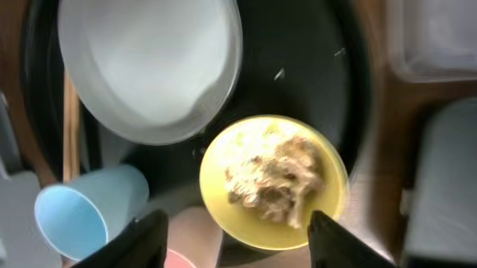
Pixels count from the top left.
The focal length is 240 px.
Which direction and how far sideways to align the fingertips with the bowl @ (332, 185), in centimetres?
right by 7.9
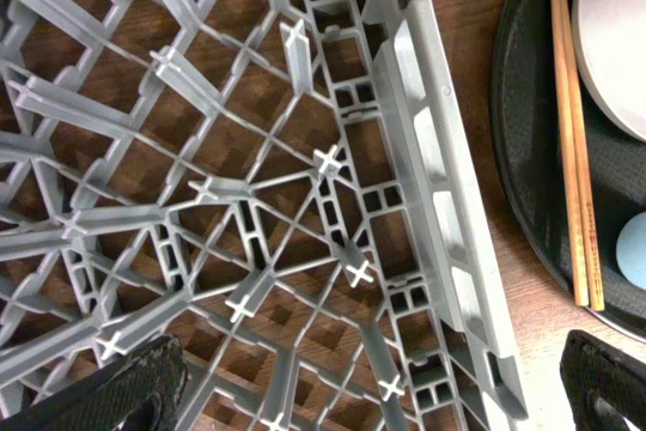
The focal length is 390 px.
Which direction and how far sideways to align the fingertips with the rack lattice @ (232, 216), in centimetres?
left by 9.1
